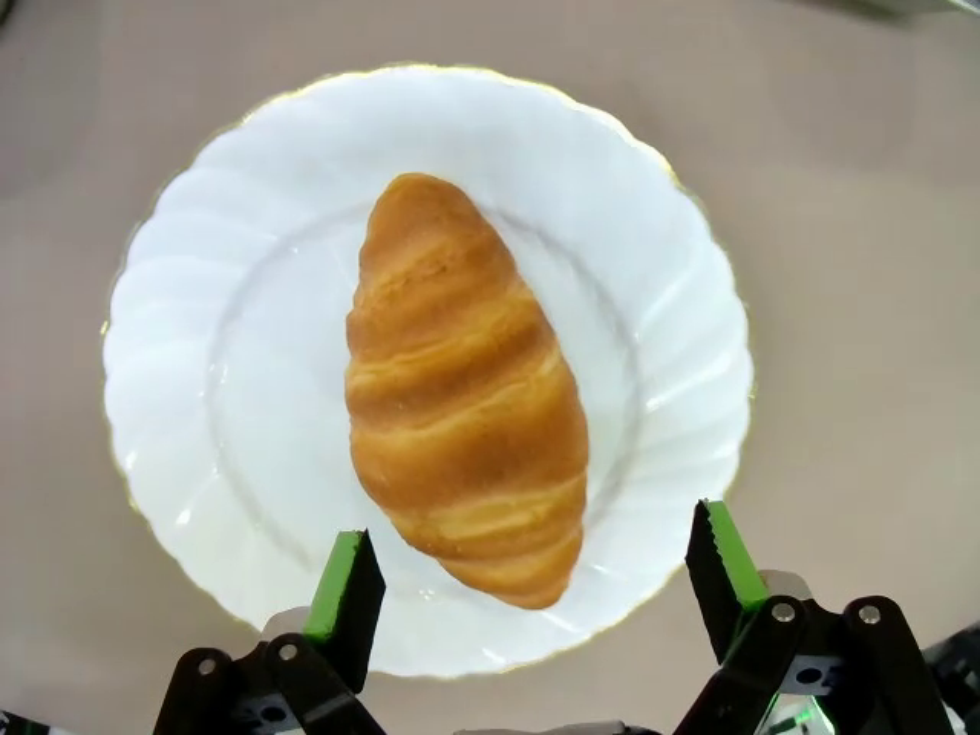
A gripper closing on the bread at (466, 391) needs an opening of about 2.5 in.
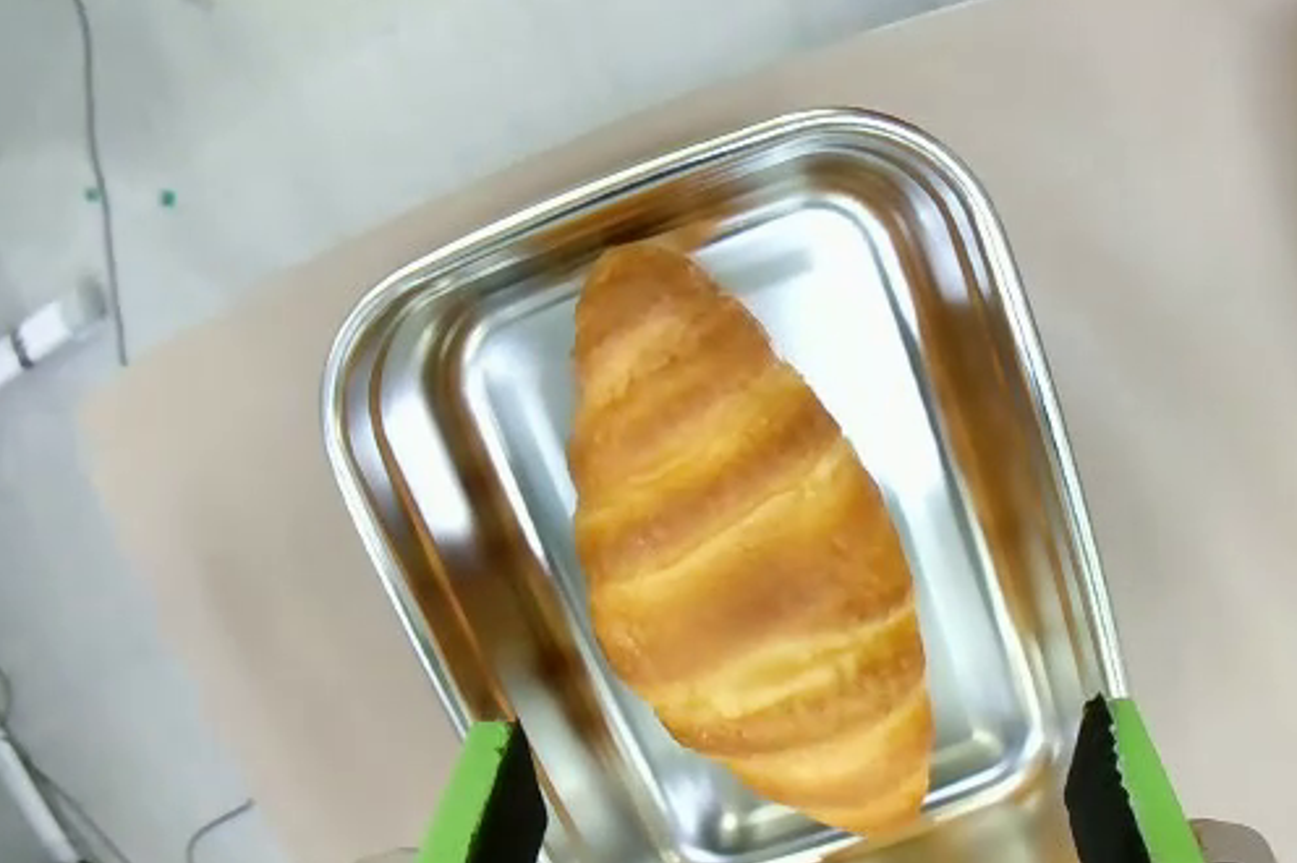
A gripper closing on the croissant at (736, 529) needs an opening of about 2.4 in.
